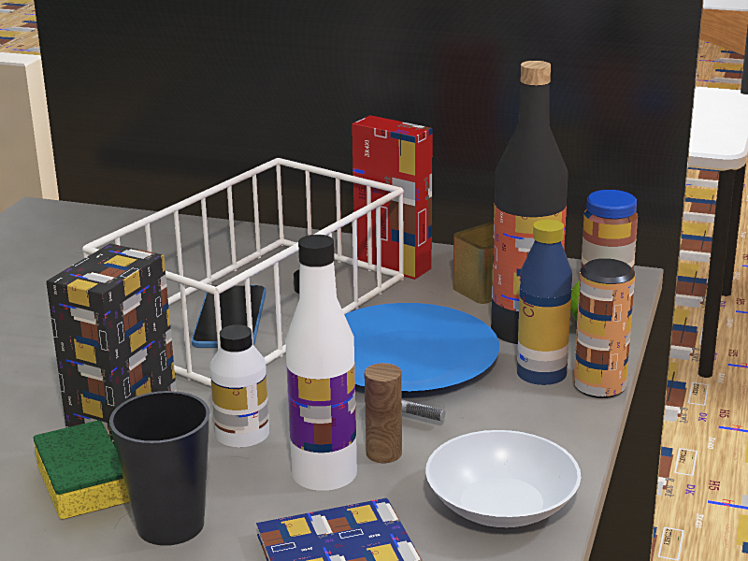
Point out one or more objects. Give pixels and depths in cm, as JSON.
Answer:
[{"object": "can", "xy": [603, 327], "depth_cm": 126.9}, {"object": "box", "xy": [110, 332], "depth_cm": 118.4}]

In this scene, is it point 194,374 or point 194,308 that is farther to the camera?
point 194,308

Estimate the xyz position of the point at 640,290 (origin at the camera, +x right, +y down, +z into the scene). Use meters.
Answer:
(0.313, 0.012, 1.530)

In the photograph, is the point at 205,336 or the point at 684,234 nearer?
the point at 205,336

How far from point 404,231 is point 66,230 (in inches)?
18.62

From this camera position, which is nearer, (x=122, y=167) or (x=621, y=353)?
(x=621, y=353)

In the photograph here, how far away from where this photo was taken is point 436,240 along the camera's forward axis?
70.00 inches

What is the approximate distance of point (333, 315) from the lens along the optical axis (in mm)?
1111

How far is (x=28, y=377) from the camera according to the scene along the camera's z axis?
1363 mm

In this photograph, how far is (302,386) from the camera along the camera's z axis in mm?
1127

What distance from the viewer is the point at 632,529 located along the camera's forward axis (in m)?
1.875

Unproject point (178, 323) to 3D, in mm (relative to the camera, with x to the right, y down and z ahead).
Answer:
(-221, 49, 1469)

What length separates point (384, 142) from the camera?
151.5cm

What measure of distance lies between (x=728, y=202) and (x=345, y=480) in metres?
1.429

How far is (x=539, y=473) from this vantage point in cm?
116.8

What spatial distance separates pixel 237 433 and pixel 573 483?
1.054ft

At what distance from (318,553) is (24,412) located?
0.392m

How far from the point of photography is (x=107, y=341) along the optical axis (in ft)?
3.879
